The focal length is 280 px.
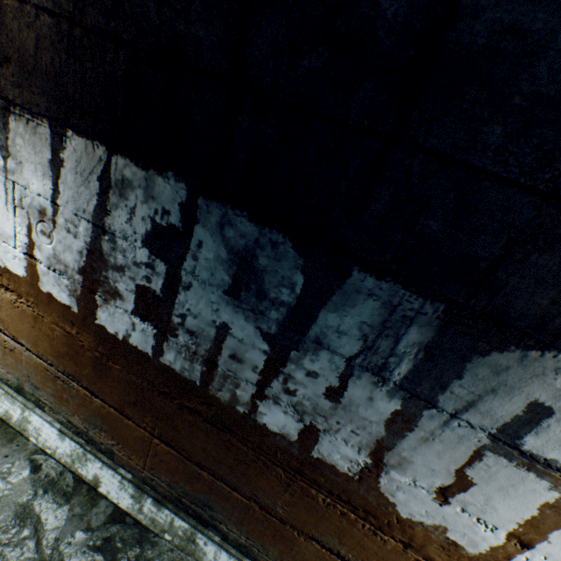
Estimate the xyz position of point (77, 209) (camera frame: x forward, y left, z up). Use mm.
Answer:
(1198, 867, 301)

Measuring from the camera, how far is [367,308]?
91 cm

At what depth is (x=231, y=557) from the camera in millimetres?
1552

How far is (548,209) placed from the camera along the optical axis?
26.7 inches

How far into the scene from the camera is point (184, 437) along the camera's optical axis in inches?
55.7

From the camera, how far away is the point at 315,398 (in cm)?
108

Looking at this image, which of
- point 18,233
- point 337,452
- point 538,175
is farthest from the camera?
point 18,233

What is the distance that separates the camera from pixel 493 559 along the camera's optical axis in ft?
3.39

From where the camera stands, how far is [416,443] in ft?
3.26

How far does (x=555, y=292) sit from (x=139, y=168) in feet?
4.42

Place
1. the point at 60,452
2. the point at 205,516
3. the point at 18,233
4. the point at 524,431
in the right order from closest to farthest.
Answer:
the point at 524,431 → the point at 18,233 → the point at 205,516 → the point at 60,452

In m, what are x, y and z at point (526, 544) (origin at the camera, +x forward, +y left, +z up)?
(0.97, -0.85, -0.92)

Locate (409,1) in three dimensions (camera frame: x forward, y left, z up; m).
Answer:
(0.60, -0.28, 0.60)

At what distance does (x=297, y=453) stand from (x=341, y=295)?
75 cm

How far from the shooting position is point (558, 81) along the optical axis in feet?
1.90

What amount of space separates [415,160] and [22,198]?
164 centimetres

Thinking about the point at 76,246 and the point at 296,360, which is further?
the point at 76,246

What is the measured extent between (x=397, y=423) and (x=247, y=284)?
2.40 ft

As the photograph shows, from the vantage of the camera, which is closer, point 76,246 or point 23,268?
point 76,246

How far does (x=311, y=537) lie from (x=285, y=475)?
368mm

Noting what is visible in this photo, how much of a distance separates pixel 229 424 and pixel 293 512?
20.5 inches

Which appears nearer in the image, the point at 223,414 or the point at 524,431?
the point at 524,431

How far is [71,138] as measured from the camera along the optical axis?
110 cm
